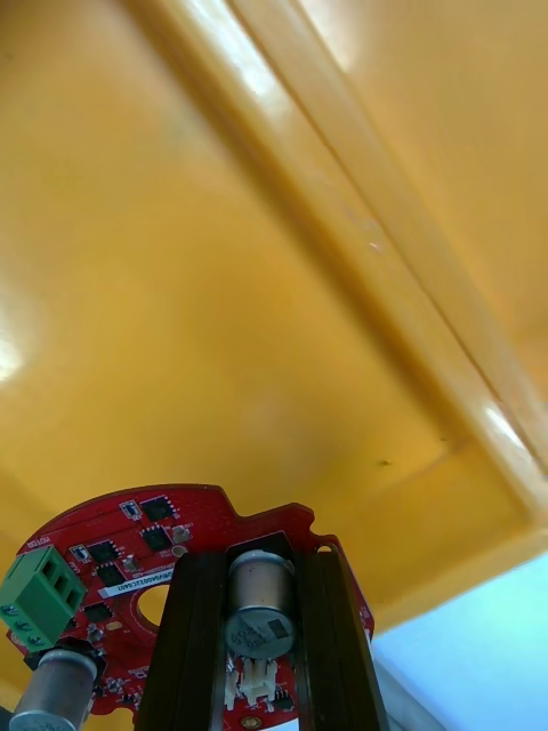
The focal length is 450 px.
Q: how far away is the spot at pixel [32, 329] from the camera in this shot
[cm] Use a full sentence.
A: The distance between the lens and the spot at pixel [32, 329] is 22.9 centimeters.
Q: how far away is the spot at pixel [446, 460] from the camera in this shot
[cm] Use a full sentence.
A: The distance between the lens and the spot at pixel [446, 460] is 25.9 centimeters.
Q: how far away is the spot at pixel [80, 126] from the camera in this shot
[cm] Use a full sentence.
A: The distance between the lens and the spot at pixel [80, 126] is 19.4 centimeters.
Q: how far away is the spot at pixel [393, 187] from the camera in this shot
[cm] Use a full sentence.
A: The distance between the lens and the spot at pixel [393, 187] is 14.6 centimeters.
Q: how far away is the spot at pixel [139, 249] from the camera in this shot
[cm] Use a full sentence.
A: The distance between the lens and the spot at pixel [139, 249] is 21.5 centimeters.
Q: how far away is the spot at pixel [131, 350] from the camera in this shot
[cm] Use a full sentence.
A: The distance between the lens and the spot at pixel [131, 350] is 23.4 centimeters.
